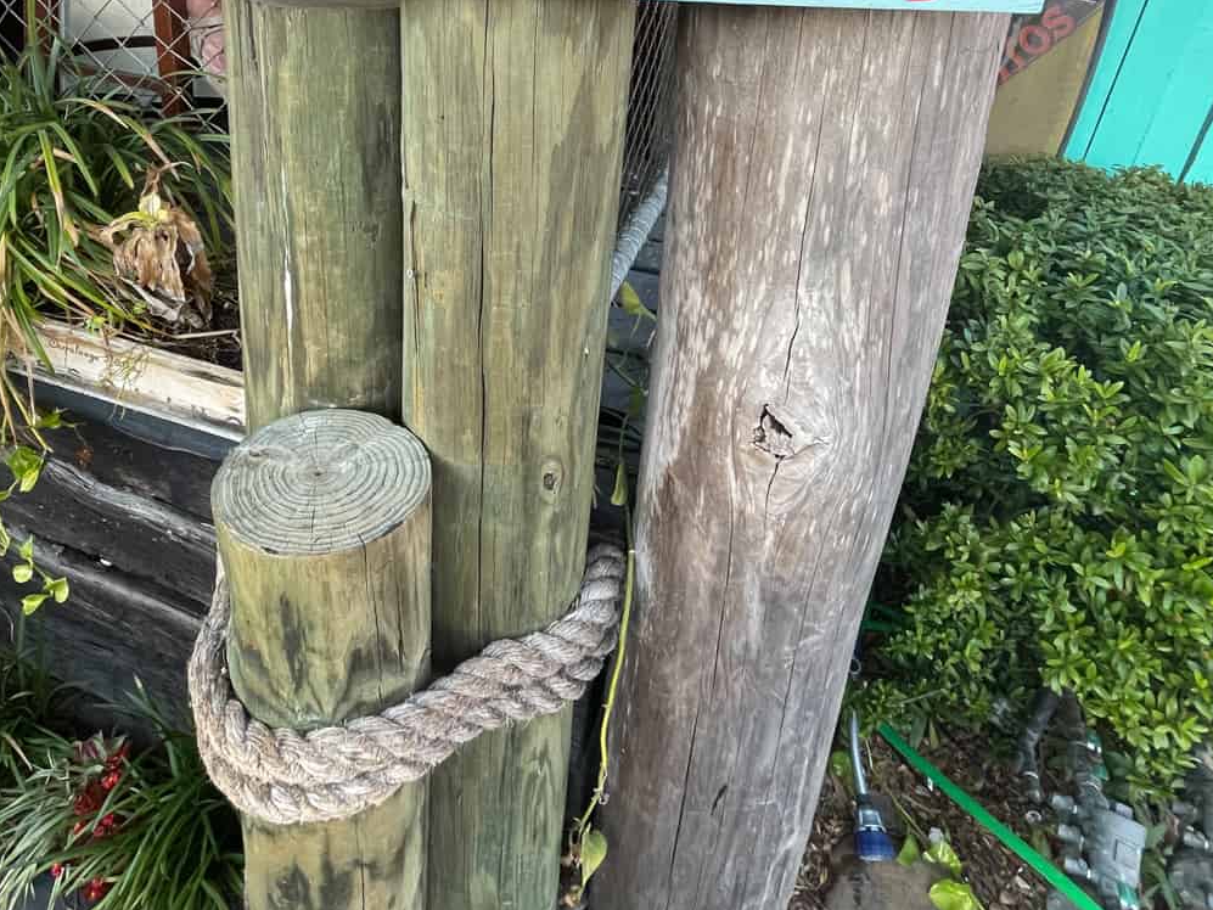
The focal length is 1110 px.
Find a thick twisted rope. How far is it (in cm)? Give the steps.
Position in the image: (402, 728)
Endpoints: (208, 771), (613, 640)
Apparent size = √((613 − 208)² + (771 − 640)²) = 426 px
Physical size ≈ 31.5 cm
Distance = focal length × physical size ÷ apparent size = 1110 × 31.5 ÷ 426 = 82.1 cm
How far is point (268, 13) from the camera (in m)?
0.733
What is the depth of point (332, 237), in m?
0.804
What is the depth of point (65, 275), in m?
1.187
